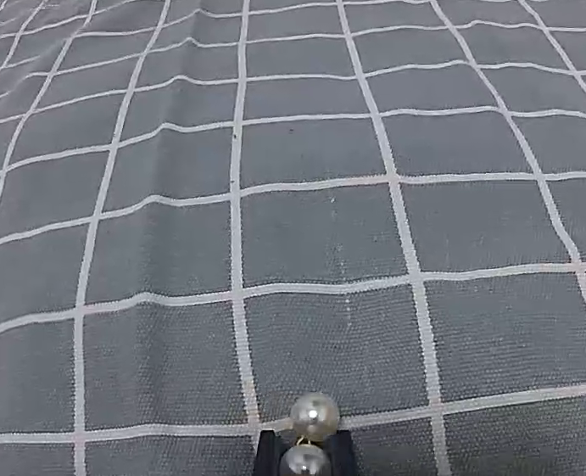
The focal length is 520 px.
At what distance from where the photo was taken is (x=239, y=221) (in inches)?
6.27

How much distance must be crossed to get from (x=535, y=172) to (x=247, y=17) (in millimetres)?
168

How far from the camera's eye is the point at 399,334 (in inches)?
5.21

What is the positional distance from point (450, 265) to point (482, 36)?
0.139 meters

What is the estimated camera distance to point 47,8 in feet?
1.016

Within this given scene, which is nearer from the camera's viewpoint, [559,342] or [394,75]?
[559,342]

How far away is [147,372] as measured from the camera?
0.132m

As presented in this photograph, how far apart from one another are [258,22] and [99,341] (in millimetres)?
182

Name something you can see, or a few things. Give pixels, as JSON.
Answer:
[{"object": "pearl bracelet", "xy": [309, 465]}]

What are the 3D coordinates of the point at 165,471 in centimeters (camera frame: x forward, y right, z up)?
(11.6, -3.2, -5.6)

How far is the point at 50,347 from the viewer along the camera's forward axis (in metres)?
0.140

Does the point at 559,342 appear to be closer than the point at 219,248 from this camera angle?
Yes

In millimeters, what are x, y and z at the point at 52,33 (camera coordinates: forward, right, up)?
(278, -144, 129)

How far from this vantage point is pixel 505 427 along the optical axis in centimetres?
11.4

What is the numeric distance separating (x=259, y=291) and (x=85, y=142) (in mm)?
104

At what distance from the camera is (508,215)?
5.98 inches

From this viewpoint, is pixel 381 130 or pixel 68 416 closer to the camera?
pixel 68 416

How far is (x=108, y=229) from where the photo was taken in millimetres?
164
